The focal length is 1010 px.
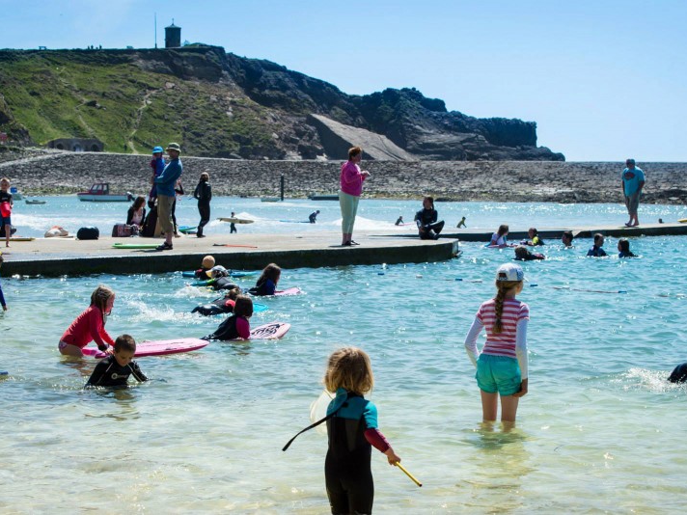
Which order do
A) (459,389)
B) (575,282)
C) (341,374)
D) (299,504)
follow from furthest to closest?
(575,282), (459,389), (299,504), (341,374)

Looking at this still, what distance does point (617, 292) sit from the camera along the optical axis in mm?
18842

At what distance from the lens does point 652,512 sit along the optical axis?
6649mm

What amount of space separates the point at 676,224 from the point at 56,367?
26707 mm

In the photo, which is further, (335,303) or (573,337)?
(335,303)

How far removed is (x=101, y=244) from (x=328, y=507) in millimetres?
16276

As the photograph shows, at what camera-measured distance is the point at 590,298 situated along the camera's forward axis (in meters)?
18.2

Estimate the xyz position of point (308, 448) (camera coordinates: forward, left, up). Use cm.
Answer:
(820, 29, -156)

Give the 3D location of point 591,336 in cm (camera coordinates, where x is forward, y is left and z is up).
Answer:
(1397, -344, -109)

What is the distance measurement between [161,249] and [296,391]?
10399 millimetres

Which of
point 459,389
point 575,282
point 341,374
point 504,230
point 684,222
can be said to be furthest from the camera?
point 684,222

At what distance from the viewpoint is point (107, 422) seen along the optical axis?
8629 millimetres

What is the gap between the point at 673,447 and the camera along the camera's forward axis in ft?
27.3

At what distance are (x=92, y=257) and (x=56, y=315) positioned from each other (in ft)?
13.9

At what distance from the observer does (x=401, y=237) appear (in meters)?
26.3

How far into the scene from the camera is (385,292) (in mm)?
18005

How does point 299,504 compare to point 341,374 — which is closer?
point 341,374

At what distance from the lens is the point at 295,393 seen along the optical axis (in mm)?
10154

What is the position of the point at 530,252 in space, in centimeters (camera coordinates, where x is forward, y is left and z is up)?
(2590, -479, 14)

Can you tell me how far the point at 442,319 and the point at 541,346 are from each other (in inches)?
94.9

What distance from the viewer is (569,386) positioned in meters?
10.7

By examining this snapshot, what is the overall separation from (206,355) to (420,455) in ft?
14.8

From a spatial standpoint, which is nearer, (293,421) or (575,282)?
(293,421)
